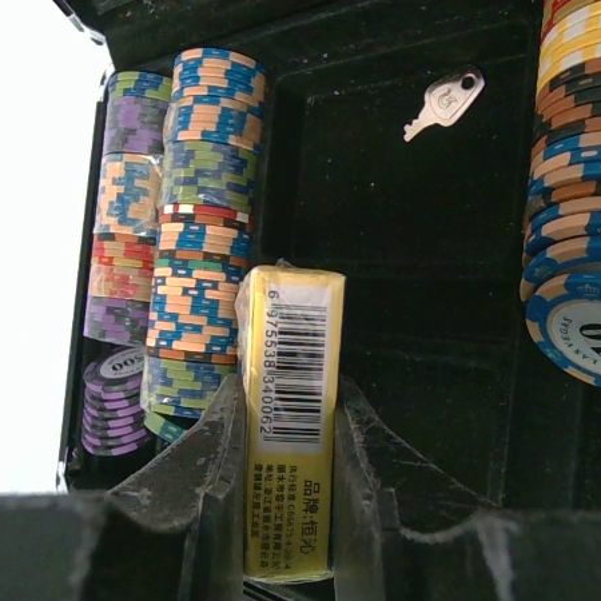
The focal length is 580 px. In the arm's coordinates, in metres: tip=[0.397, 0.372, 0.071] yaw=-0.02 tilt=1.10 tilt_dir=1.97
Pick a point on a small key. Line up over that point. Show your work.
Small key: pixel (452, 94)
Spot straight below the gripper: (402, 378)
Error right in the picture ≈ 0.018 m
Error up in the picture ≈ 0.094 m
Picture right, in the arm's axes = (cos(yaw), sin(yaw)) = (cos(-0.02), sin(-0.02)) = (1.000, -0.020)
Picture up, in the arm's axes = (-sin(yaw), cos(yaw)) = (0.020, 1.000)
Move = error right × picture right + error up × picture up = 0.018 × (1.000, -0.020) + 0.094 × (0.020, 1.000) = (0.020, 0.094) m
Target = tip + move = (0.397, 0.372) + (0.020, 0.094) = (0.417, 0.466) m
Distance to move = √(0.020² + 0.094²) = 0.096 m
Lined up before moving (within 0.02 m)? 0.096 ≥ 0.02, so no
